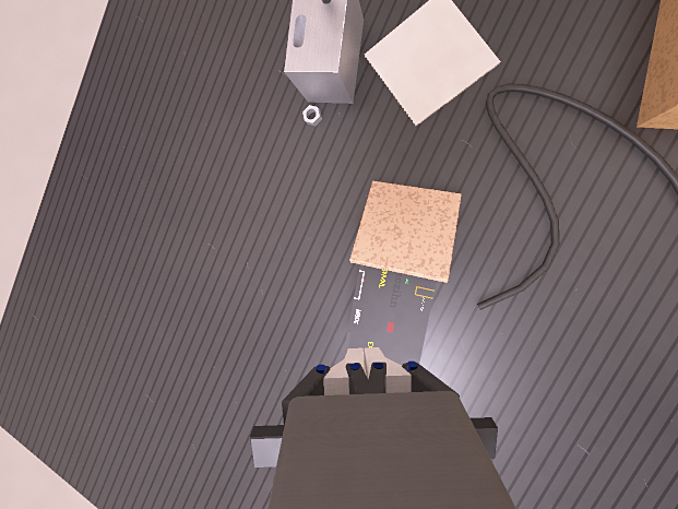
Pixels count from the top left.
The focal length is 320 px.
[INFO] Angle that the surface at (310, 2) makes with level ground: 0°
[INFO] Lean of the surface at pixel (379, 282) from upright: 90°
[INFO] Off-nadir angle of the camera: 15°
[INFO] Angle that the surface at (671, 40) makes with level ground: 90°
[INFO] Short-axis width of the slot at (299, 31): 0.009 m
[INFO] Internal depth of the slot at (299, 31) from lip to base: 0.010 m
